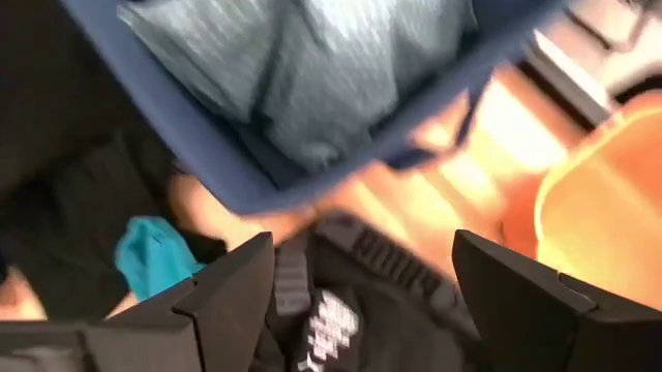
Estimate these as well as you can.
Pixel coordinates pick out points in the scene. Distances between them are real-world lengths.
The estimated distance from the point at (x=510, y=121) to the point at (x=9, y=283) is 459 millimeters.
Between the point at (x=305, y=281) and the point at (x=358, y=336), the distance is 52 millimeters.
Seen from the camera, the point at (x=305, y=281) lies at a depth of 232 millimeters.
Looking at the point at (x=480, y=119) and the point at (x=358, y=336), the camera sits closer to the point at (x=358, y=336).
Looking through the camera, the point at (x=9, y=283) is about 280 millimeters away.
